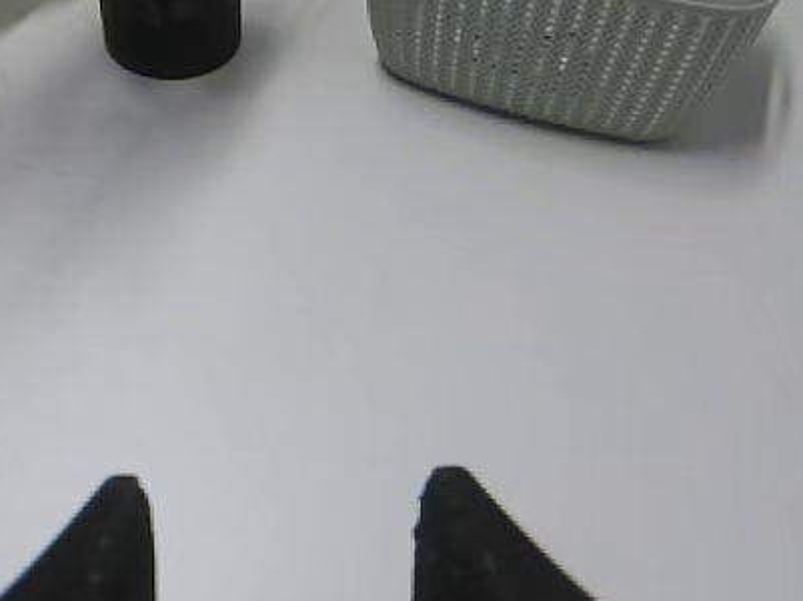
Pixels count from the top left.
1. Determine the axial distance between the fingertips and the basket located at (597, 17).
[1] 37 cm
[2] 59 cm
[1]
2. What horizontal-and-vertical displacement aligns the gripper with the basket located at (597, 17)?
[1] right 15 cm / down 2 cm
[2] left 15 cm / up 2 cm
[3] right 15 cm / up 2 cm
[4] left 15 cm / down 2 cm
[3]
